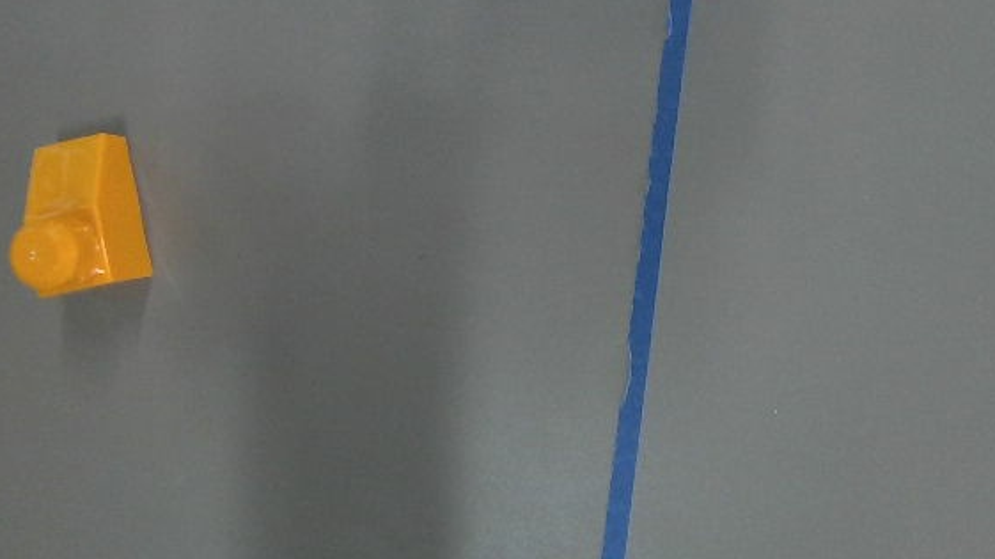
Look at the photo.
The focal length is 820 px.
Measured across, the orange block comes to 5 cm.
